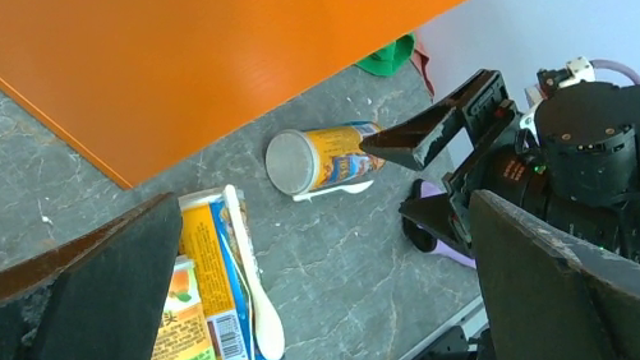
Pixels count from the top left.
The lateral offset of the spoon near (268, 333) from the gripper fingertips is 4.2 cm left.
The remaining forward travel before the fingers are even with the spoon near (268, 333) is 4.1 cm.
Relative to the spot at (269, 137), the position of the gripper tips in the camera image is lower.
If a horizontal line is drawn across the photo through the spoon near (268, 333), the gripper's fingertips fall above it.
